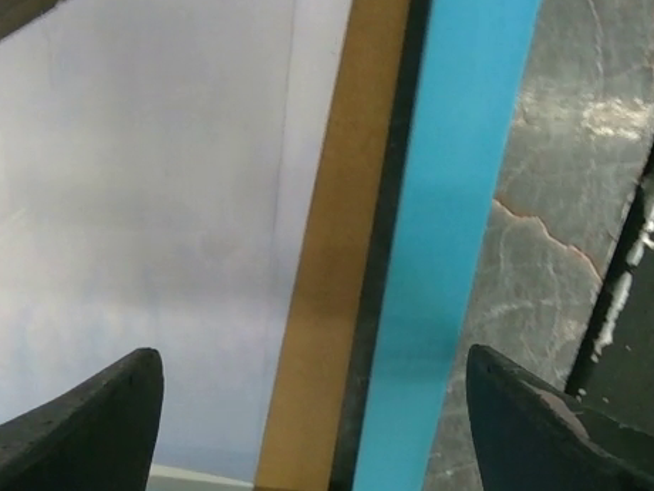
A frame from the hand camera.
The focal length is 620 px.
pixel [196, 319] depth estimate = 7.3 in.
pixel [98, 178] z distance from camera = 6.5 in.
shallower of pixel [137, 147] and pixel [329, 419] = Pixel [137, 147].
range to pixel [532, 456] = 3.9 in.
